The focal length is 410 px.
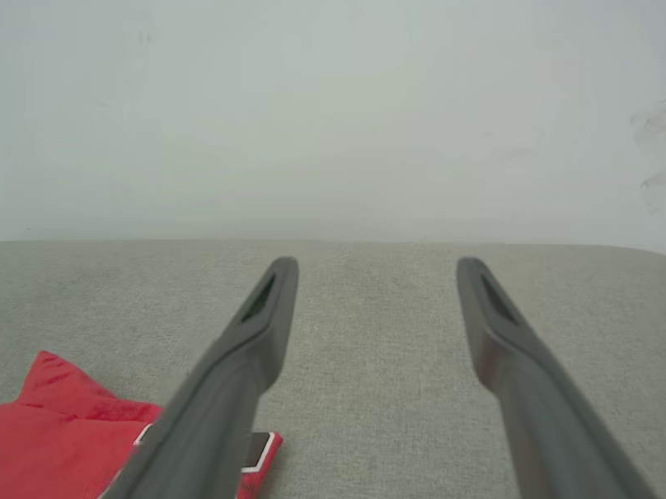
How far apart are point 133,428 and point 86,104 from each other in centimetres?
59.9

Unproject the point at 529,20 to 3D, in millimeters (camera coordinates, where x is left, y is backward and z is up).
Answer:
(-258, -499, 303)

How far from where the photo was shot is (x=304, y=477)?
252mm

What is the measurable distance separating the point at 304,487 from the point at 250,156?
525 mm

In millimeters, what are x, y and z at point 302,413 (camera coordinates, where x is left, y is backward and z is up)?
(22, -290, -117)

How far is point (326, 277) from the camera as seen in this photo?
17.30 inches

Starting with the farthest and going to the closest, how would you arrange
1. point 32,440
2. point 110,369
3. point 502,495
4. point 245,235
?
point 245,235, point 110,369, point 32,440, point 502,495

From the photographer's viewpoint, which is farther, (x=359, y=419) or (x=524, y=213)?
(x=524, y=213)

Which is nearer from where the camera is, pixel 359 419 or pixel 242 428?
pixel 242 428

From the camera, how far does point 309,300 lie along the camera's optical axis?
401 mm

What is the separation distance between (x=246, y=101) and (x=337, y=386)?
474 mm

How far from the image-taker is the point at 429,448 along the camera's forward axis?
25.8cm

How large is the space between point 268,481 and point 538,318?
261mm

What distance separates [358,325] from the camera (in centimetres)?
36.2

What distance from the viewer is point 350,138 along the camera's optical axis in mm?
619

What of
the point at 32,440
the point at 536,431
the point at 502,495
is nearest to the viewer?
the point at 536,431

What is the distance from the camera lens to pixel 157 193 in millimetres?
733

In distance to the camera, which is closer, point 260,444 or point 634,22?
point 260,444

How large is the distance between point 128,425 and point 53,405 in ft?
0.22

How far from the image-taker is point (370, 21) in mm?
535

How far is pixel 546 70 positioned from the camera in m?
0.52

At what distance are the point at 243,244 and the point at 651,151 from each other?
0.60 meters

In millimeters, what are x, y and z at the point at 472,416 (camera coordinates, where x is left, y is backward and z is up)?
(-97, -273, -117)
